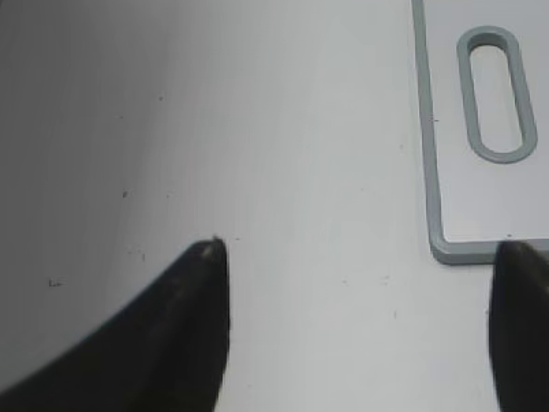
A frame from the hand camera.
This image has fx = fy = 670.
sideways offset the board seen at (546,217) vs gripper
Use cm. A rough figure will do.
10cm right

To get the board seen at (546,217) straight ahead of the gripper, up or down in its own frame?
Down

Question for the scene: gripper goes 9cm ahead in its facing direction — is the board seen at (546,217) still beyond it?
Yes

